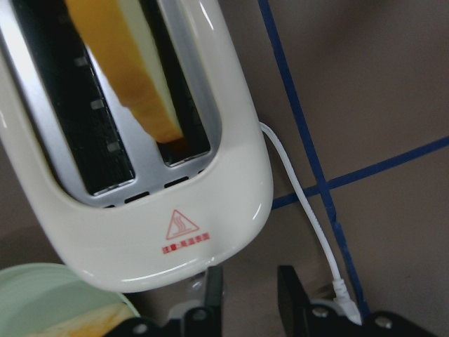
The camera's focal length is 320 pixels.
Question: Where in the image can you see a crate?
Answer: I can't answer that: there isn't a crate in the photo.

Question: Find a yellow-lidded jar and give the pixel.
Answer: I don't see any yellow-lidded jar in this image.

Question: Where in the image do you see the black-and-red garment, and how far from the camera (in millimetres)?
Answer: I don't see a black-and-red garment.

